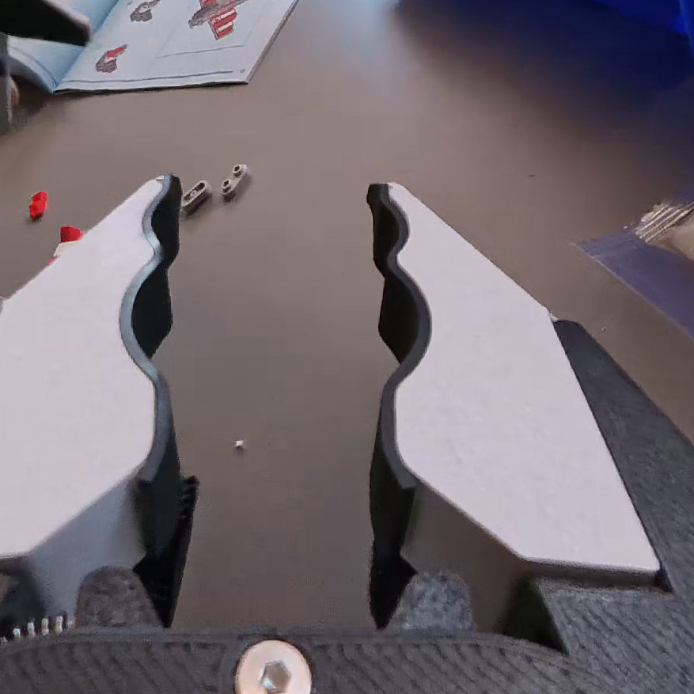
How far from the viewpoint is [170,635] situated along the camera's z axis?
0.057m

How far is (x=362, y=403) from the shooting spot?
7.37 inches

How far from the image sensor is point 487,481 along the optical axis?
0.252ft

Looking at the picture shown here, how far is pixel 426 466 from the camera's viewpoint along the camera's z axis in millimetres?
77

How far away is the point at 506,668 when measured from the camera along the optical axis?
59 millimetres

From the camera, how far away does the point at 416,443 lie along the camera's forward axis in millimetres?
79

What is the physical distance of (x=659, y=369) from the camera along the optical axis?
6.12 inches

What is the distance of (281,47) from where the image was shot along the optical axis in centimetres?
29.0
